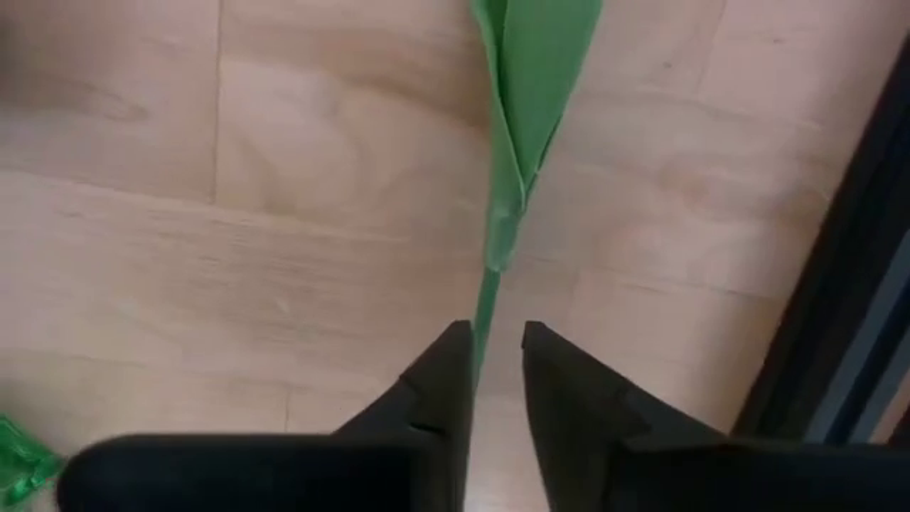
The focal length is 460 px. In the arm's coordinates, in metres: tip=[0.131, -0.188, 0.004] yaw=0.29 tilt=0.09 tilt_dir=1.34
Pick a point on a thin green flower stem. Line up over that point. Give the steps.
Thin green flower stem: pixel (482, 306)
Spot straight below the gripper: (496, 319)
Gap right in the image ≈ -0.004 m
Gap up in the image ≈ 0.003 m
Image right, in the arm's axes = (cos(yaw), sin(yaw)) = (cos(0.29), sin(0.29)) = (0.958, 0.286)
Image up, in the arm's axes = (-sin(yaw), cos(yaw)) = (-0.286, 0.958)
Move = gap right * image right + gap up * image up = -0.004 * (0.958, 0.286) + 0.003 * (-0.286, 0.958) = (-0.005, 0.002) m
New position = tip + move = (0.131, -0.188) + (-0.005, 0.002) = (0.126, -0.186) m
Length of the move = sqrt((-0.005)^2 + 0.002^2) = 0.005 m
Lined up already (within 0.02 m)? 0.005 < 0.02, so yes
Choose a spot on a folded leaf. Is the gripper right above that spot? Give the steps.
Folded leaf: pixel (533, 71)
Spot straight below the gripper: (496, 319)
Gap right in the image ≈ 0.005 m
Gap up in the image ≈ 0.059 m
Image right, in the arm's axes = (cos(yaw), sin(yaw)) = (cos(0.29), sin(0.29)) = (0.958, 0.286)
Image up, in the arm's axes = (-sin(yaw), cos(yaw)) = (-0.286, 0.958)
Move = gap right * image right + gap up * image up = 0.005 * (0.958, 0.286) + 0.059 * (-0.286, 0.958) = (-0.012, 0.058) m
New position = tip + move = (0.131, -0.188) + (-0.012, 0.058) = (0.119, -0.130) m
Length of the move = sqrt((-0.012)^2 + 0.058^2) = 0.059 m
Lined up (within 0.02 m)? 0.059 >= 0.02, so no
